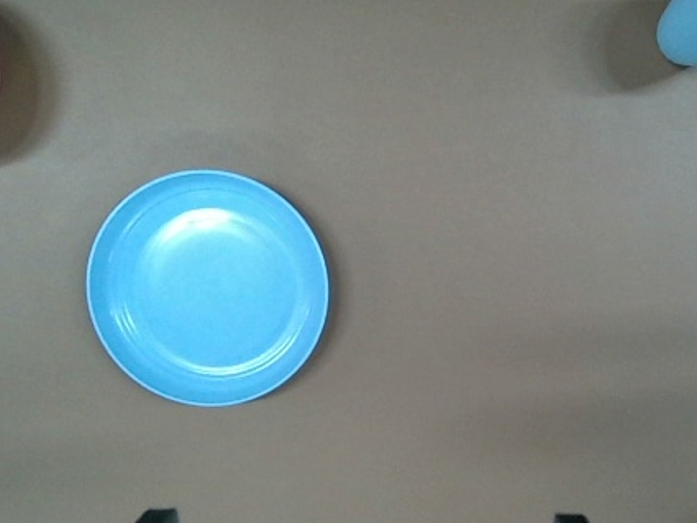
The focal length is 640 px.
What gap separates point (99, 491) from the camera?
1.899ft

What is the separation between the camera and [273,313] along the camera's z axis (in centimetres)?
55.6

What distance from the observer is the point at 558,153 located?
0.541 m

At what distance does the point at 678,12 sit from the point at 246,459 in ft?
1.707

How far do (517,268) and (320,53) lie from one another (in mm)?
247

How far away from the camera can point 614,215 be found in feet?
1.778

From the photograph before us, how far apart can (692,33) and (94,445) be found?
60.4 centimetres

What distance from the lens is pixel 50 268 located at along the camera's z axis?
0.566 meters

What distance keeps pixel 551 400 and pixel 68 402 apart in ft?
1.408

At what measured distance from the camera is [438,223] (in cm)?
54.9

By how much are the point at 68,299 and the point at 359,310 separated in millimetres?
250

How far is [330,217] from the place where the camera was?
1.814 feet

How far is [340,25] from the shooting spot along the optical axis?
0.541 metres

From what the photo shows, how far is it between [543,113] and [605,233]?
0.118 m

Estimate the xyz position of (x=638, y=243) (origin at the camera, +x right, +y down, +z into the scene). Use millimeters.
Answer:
(258, -16, 543)

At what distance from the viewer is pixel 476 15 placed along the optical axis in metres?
0.536

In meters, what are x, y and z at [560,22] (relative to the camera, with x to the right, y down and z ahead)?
(0.180, -0.203, 0.533)

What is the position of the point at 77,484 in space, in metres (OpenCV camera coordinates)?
(-0.240, 0.199, 0.579)
